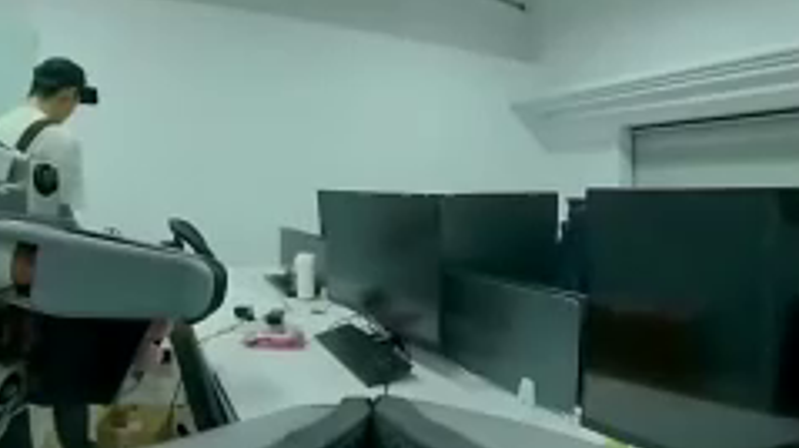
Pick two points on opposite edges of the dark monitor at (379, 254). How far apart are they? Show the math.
True span ≈ 35.7 cm
Edges: (379, 195), (379, 322)
Span in the image = 322 - 195 = 127 px
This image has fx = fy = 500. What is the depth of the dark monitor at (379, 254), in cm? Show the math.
Distance = focal length × true span / span in the image = 500 × 35.7 / 127 = 140.6 cm
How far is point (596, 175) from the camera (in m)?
4.304
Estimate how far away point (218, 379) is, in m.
1.143
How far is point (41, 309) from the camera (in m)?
0.180
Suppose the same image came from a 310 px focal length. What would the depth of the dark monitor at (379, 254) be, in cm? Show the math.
Distance = focal length × true span / span in the image = 310 × 35.7 / 127 = 87.1 cm
